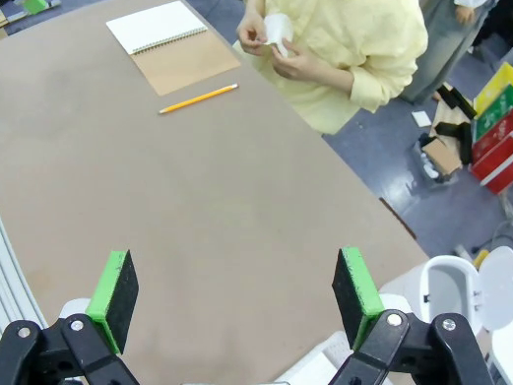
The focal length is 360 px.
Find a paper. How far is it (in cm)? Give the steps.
Position in the image: (277, 32)
Edge pixels: (265, 35), (292, 34)
Span in the image = sqrt((292 - 265)^2 + (35 - 34)^2) = 27 px
Real span ≈ 6.6 cm
Depth = focal length * real span / span in the image = 360 * 6.6 / 27 = 88.0 cm
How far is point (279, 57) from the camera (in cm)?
81.0
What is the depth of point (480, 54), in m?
2.999
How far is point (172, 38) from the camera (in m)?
0.788
